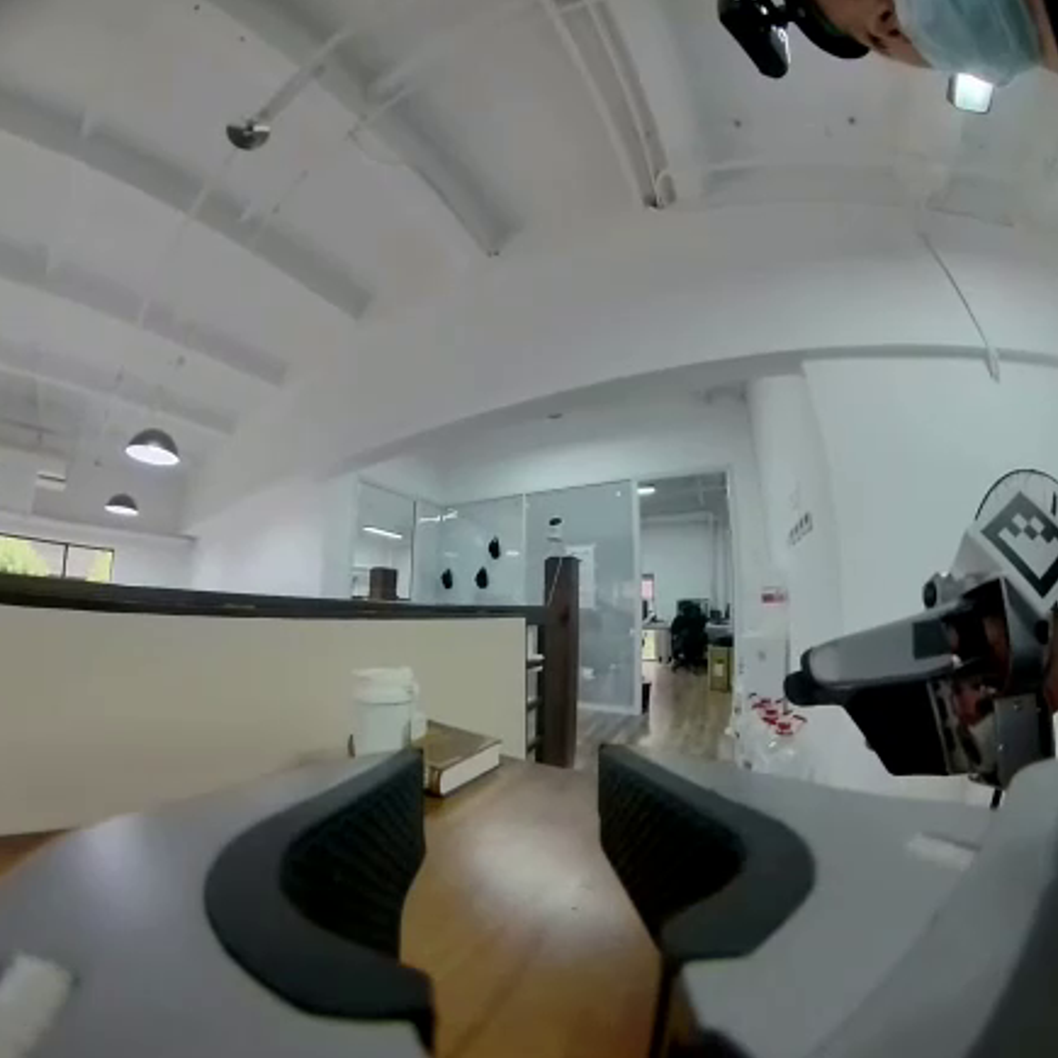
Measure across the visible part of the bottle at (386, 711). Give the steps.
True span ≈ 7.5 cm
Endpoints: (353, 711), (417, 711)
Apparent span = 417 - 353 = 64 px
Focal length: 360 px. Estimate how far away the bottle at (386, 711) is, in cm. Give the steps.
Distance = focal length · true span / apparent span = 360 · 7.5 / 64 = 42.2 cm
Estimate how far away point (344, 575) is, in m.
3.33
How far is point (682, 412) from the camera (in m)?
3.39
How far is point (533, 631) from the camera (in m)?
1.55
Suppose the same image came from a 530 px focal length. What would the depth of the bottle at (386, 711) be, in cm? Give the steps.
Distance = focal length · true span / apparent span = 530 · 7.5 / 64 = 62.1 cm
